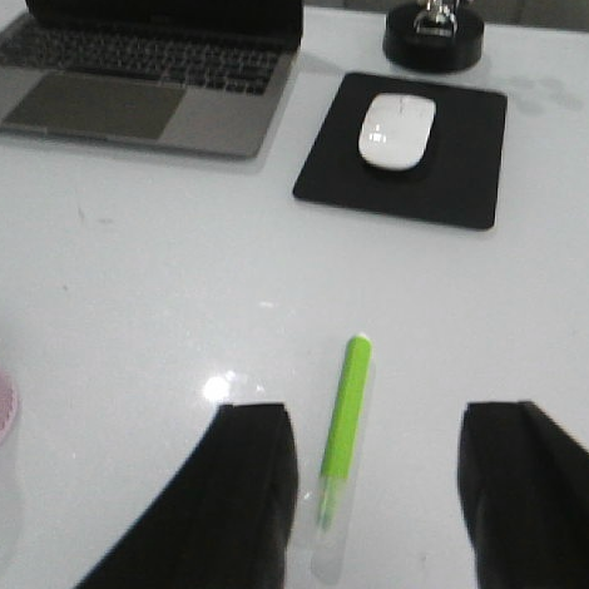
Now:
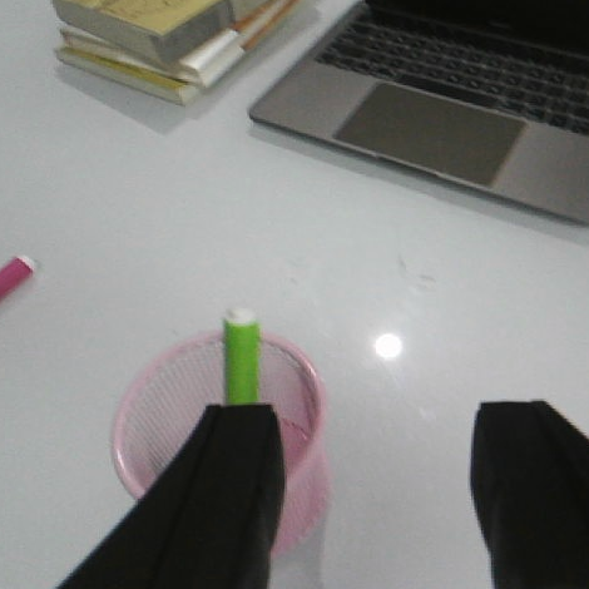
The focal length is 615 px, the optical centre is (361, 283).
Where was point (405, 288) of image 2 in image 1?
[84, 233]
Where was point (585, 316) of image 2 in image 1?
[248, 224]
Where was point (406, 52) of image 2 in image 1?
[73, 47]
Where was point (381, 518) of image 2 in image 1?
[68, 413]
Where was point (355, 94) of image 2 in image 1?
[23, 86]
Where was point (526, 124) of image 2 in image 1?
[186, 91]
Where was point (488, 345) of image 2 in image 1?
[164, 261]
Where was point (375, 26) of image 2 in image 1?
[41, 31]
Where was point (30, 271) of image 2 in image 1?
out of view
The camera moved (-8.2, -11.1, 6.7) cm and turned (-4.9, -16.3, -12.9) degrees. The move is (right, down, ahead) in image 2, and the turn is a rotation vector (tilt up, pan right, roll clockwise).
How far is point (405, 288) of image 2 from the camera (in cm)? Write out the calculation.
Match in image 1: (84, 233)
Lens distortion: small
Corrected for the turn = (84, 233) rotated by (4.9, 16.3, 12.9) degrees = (294, 147)
Shift in y = 147 - 288 = -141 px
Pixels from centre = 147 - 283 = -136 px
Depth = (focal length * move down - pixels from centre * move ahead) / shift = (615 * (-11.1) - (-136) * 6.7) / (-141) = (-6826.5 - (-911.2)) / (-141) = -5915.3 / (-141) = 42.0 cm
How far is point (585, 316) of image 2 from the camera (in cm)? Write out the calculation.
Match in image 1: (248, 224)
Lens distortion: small
Corrected for the turn = (248, 224) rotated by (4.9, 16.3, 12.9) degrees = (445, 167)
Shift in y = 167 - 316 = -149 px
Pixels from centre = 167 - 283 = -116 px
Depth = (focal length * move down - pixels from centre * move ahead) / shift = (615 * (-11.1) - (-116) * 6.7) / (-149) = (-6826.5 - (-777.2)) / (-149) = -6049.3 / (-149) = 40.6 cm
